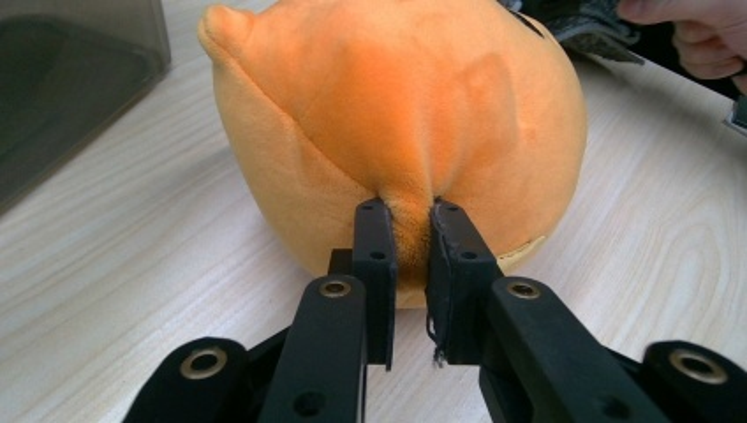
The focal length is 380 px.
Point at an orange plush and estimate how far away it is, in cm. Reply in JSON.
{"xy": [397, 115], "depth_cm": 9.5}
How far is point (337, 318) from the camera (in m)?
0.063
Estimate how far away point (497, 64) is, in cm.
10.5
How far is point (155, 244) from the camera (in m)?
0.172
